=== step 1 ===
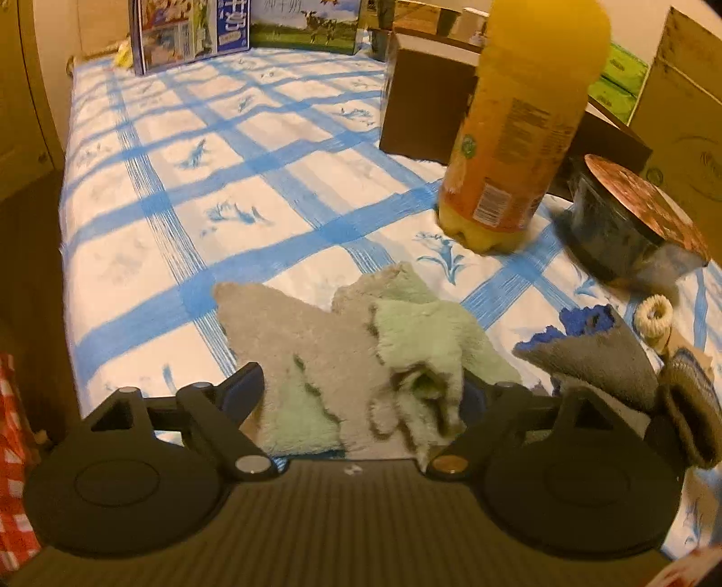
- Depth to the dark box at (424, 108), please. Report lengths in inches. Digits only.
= 11.7
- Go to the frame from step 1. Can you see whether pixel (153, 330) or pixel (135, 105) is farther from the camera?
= pixel (135, 105)
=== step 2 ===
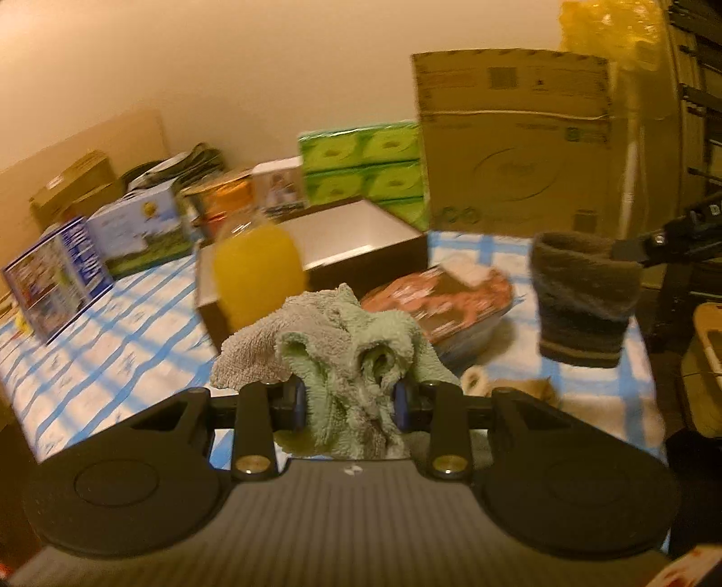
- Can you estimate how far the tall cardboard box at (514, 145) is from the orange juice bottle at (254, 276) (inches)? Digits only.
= 21.8
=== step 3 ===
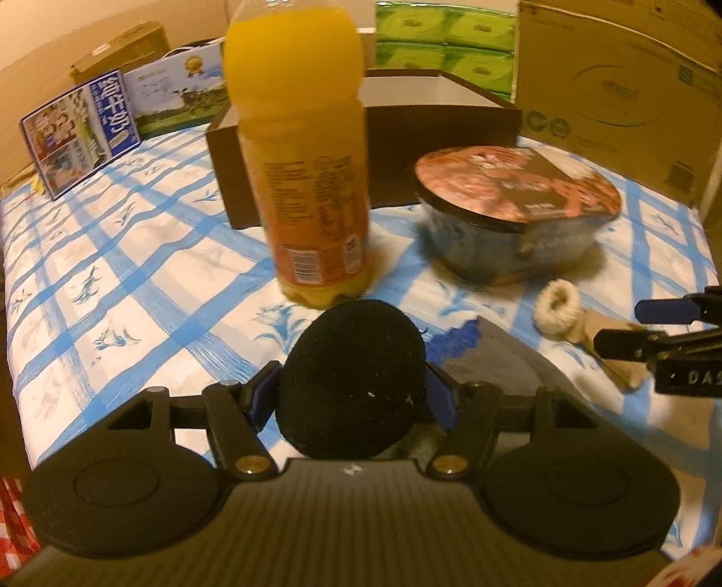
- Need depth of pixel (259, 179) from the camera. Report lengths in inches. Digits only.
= 8.0
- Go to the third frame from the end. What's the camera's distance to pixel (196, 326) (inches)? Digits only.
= 7.2
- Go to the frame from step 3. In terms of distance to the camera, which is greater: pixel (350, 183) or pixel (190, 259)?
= pixel (190, 259)
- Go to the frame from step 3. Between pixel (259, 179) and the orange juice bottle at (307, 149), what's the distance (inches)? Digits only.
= 1.6
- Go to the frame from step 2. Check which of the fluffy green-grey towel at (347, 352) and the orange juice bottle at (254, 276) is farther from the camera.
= orange juice bottle
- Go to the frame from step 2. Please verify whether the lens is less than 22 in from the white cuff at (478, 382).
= yep
